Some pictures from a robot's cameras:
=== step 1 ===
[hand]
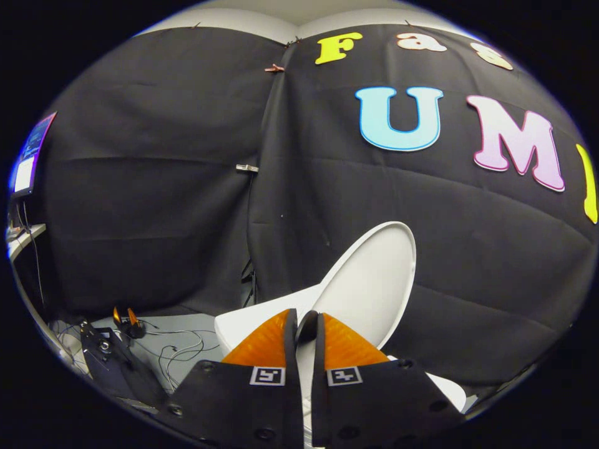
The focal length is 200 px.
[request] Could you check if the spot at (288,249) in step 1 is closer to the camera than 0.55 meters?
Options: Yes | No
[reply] No
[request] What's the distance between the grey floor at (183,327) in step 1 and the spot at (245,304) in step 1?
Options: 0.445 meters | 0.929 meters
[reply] 0.445 meters
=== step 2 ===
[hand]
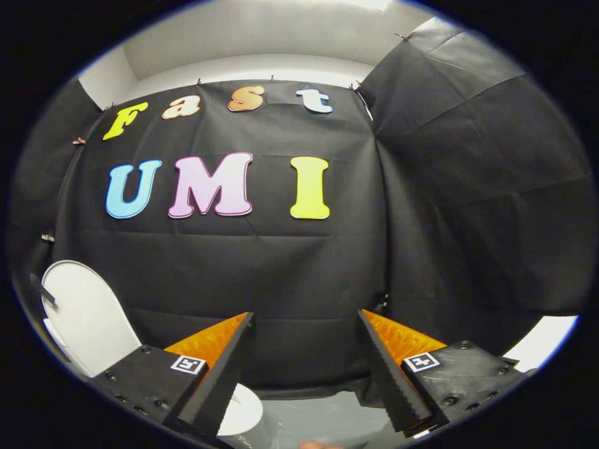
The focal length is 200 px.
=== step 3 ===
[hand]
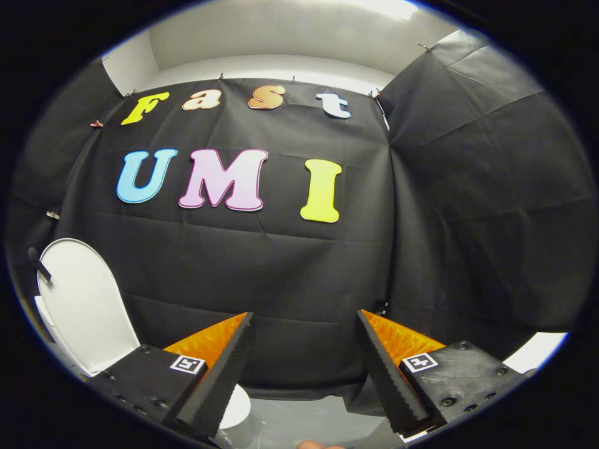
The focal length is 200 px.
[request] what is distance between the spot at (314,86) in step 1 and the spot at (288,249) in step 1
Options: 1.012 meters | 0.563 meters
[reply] 1.012 meters
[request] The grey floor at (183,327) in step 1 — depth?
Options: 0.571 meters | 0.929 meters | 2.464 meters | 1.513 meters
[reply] 0.929 meters
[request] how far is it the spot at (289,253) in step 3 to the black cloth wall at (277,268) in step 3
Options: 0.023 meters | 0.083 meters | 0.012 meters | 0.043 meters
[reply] 0.083 meters
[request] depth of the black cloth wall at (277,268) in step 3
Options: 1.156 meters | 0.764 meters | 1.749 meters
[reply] 0.764 meters
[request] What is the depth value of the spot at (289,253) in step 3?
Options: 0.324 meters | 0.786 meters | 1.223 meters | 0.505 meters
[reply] 0.786 meters
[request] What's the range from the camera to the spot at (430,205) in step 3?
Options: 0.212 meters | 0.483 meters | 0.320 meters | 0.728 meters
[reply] 0.728 meters
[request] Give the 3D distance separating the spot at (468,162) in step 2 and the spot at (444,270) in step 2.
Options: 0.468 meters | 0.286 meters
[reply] 0.468 meters
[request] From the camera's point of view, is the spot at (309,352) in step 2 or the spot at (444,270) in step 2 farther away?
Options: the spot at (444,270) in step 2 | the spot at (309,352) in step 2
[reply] the spot at (309,352) in step 2
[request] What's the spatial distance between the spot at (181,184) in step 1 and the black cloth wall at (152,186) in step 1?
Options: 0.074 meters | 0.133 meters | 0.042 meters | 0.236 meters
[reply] 0.133 meters
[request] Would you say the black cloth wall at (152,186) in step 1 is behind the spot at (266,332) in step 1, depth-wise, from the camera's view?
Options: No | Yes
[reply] Yes
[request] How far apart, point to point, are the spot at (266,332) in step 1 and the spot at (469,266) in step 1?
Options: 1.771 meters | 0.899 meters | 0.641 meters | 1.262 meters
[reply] 0.641 meters
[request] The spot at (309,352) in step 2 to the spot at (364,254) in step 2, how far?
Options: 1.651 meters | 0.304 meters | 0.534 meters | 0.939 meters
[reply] 0.534 meters
